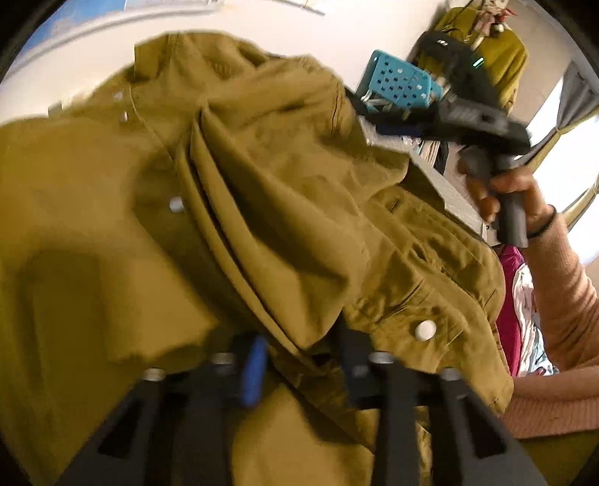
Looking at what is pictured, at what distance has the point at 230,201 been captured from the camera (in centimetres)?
9.6

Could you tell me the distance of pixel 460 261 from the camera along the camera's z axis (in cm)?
15.6

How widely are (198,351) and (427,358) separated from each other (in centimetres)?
11.7

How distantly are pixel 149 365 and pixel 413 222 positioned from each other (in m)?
0.201

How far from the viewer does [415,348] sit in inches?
4.11

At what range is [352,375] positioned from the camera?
0.068 m

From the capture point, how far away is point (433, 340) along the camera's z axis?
108 millimetres

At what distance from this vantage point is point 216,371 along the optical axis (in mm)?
66

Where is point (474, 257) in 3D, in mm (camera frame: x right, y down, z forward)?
(147, 10, 155)

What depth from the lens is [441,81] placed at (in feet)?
2.268

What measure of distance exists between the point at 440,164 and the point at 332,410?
4.075 ft

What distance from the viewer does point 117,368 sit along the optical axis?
0.221ft

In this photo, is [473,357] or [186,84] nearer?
[473,357]

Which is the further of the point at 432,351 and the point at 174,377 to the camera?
the point at 432,351

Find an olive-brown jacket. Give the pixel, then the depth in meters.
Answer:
(232,193), 0.103 meters

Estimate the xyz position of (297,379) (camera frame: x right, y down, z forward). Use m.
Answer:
(-0.001, 0.063, 0.096)

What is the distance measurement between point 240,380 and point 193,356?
0.115 feet

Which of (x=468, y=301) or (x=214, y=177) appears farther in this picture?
(x=468, y=301)
